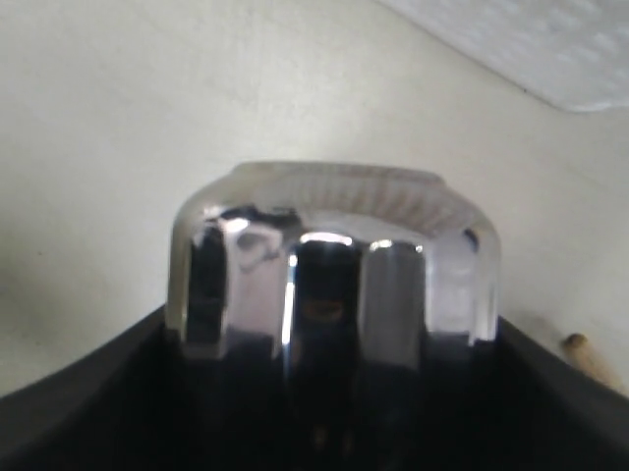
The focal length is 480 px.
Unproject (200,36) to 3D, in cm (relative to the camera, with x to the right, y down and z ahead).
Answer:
(-3.4, -5.5, 14.9)

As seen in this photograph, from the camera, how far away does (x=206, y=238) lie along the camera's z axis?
82mm

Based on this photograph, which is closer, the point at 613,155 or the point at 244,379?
the point at 244,379

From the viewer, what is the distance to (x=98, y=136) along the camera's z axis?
0.154 meters

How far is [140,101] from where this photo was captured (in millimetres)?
152

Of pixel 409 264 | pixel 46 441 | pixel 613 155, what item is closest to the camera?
pixel 46 441

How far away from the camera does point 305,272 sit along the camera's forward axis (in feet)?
0.256

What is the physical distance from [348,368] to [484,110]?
97mm

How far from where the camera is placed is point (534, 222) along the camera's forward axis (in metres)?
0.146

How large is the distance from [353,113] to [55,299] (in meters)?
0.113

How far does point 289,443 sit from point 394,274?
0.108 feet

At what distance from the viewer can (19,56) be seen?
0.154 metres

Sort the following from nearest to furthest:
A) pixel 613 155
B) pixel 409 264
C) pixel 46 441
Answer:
pixel 46 441 → pixel 409 264 → pixel 613 155

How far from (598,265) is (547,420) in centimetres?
8.4

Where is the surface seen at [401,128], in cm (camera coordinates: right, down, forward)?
(2.7, -2.7, 14.7)

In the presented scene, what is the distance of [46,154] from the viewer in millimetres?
156

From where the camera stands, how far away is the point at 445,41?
0.144 meters

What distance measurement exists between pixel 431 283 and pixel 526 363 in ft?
0.082

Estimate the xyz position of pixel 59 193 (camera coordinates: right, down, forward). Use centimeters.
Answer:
(-8.1, -0.7, 15.6)

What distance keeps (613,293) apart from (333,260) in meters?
0.111

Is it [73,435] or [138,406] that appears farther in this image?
[138,406]

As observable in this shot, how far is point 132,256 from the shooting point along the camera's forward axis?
156 mm

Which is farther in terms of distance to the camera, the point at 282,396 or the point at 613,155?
the point at 613,155
